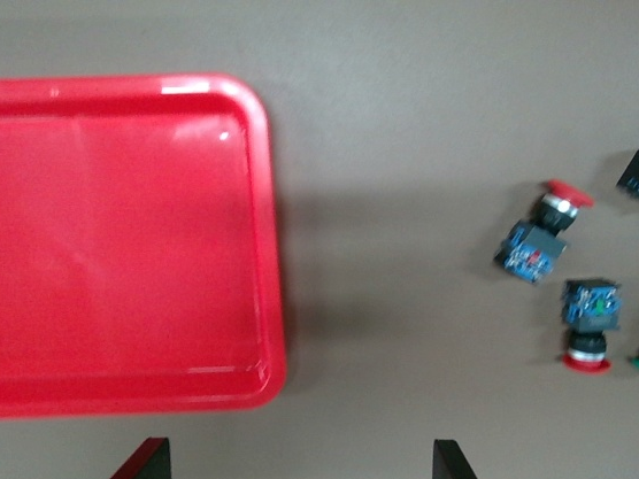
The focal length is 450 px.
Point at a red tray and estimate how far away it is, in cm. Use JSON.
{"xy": [269, 229], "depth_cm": 33.5}
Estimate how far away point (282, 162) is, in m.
0.346
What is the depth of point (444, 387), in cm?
41.0
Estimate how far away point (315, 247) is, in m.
0.367
